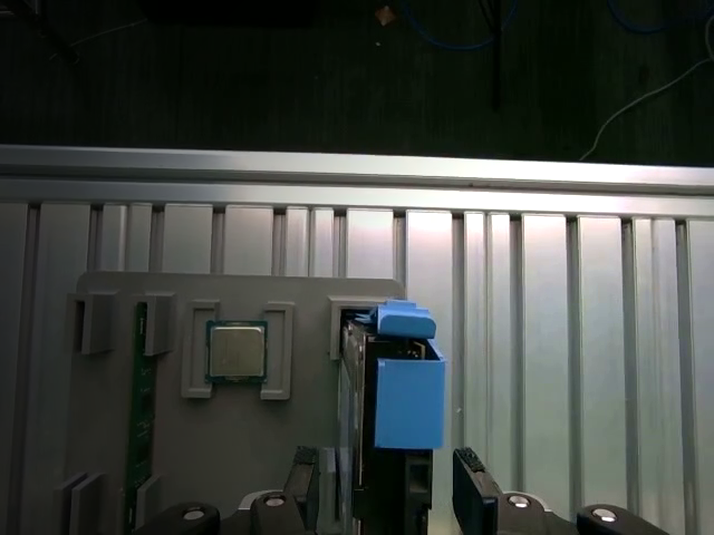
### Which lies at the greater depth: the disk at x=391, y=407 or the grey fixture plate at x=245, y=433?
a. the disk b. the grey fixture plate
b

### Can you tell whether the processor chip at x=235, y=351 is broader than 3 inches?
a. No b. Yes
a

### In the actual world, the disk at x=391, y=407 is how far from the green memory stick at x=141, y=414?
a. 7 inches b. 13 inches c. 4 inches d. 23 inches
a

